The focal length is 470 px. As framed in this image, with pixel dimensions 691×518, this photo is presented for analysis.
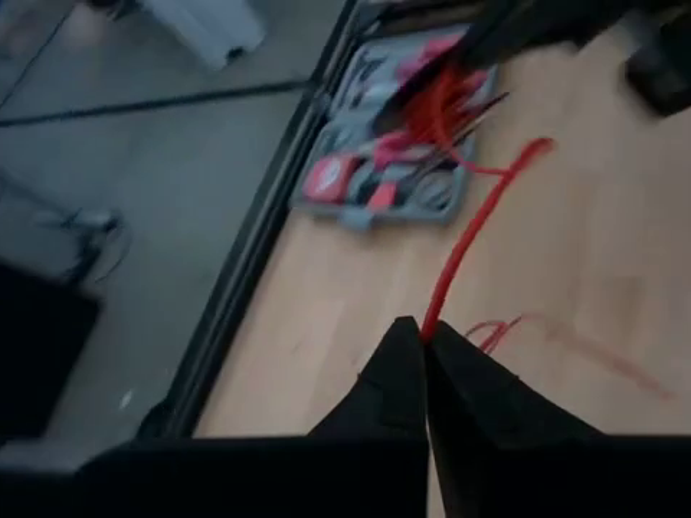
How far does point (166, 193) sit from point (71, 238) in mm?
633

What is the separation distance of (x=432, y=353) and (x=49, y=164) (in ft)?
11.83

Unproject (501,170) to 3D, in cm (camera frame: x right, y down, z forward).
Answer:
(15.4, -8.7, 44.8)

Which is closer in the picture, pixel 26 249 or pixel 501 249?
pixel 501 249

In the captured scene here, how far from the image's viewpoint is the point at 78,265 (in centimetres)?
231.4

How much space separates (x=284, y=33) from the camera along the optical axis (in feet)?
7.91

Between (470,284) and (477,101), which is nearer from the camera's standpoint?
(470,284)

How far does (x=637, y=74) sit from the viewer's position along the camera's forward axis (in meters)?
0.24

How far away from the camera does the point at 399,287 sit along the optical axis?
450 mm

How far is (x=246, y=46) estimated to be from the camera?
2.51 metres

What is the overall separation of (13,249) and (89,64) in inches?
63.17

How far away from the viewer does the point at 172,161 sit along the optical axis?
2372 mm

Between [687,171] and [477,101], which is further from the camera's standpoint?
[477,101]

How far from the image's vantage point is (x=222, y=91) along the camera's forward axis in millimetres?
2450

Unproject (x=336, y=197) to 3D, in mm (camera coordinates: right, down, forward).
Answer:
(-9, -67, 513)

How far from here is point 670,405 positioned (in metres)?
0.30

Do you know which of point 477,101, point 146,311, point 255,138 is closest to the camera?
point 477,101

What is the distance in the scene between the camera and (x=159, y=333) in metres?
1.84

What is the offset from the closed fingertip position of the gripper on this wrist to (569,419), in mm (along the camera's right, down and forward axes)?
(11, 2, -47)

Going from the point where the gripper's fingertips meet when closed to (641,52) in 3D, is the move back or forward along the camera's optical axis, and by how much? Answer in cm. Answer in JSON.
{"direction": "forward", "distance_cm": 11.7}

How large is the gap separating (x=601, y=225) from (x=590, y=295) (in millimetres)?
64

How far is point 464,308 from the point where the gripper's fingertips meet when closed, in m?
0.31

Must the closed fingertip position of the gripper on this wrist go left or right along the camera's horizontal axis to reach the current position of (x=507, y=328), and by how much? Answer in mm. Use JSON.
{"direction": "right", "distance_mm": 115}

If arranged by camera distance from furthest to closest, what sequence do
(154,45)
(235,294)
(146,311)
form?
(154,45) > (146,311) > (235,294)

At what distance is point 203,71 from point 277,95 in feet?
2.38

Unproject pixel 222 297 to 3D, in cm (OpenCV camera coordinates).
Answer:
(-14.4, 4.5, 56.4)

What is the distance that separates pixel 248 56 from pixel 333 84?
209.0cm
